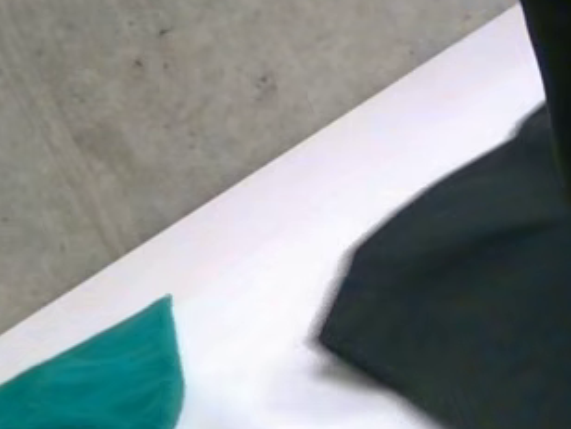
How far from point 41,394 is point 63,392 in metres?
0.021

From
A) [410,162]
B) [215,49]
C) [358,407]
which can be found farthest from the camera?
[215,49]

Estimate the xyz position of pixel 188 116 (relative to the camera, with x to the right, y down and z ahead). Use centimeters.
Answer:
(-9.6, -9.7, 70.6)

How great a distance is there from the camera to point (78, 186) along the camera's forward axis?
65.8 centimetres

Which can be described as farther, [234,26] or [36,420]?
[234,26]

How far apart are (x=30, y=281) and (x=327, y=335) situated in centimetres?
36.2

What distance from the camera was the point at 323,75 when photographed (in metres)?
0.780

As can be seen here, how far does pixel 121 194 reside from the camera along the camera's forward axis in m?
0.680

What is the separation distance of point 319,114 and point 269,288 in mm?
343

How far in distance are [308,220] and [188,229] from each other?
0.158 meters

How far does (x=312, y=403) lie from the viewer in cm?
35.2

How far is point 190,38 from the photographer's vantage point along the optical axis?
697 mm

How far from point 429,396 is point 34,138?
17.60 inches

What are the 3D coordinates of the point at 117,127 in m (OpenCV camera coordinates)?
(-0.158, -0.082, 0.671)

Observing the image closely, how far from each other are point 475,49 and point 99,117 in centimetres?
41.2

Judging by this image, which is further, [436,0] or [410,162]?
[436,0]

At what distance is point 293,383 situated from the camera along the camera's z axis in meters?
0.373

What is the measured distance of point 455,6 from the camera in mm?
862

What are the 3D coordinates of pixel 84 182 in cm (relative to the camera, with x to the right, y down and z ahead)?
(-18.7, -2.9, 66.1)

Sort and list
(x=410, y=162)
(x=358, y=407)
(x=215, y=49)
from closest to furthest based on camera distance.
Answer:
(x=358, y=407)
(x=410, y=162)
(x=215, y=49)

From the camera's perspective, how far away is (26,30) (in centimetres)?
61.7

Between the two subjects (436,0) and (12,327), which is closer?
(12,327)

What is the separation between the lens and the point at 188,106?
70.4 centimetres
